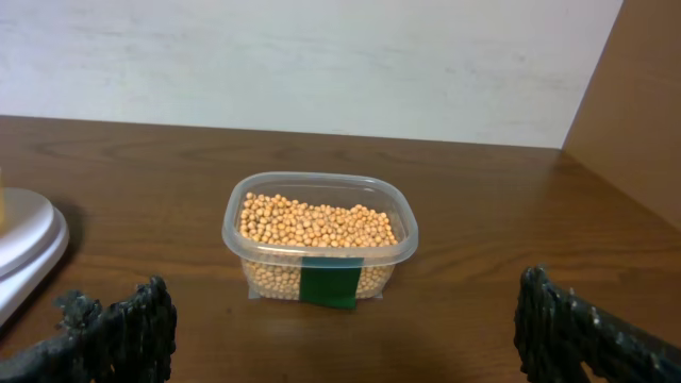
Q1. how far left or right do the fingers have to go to be in line with the scale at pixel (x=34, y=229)
[1] left by 258 millimetres
[2] right by 258 millimetres
A1. 1

Q2. What's the approach-axis offset to the scale from the fingertips?
[1] 176 millimetres
[2] 265 millimetres
[3] 398 millimetres
[4] 599 millimetres
A2. 1

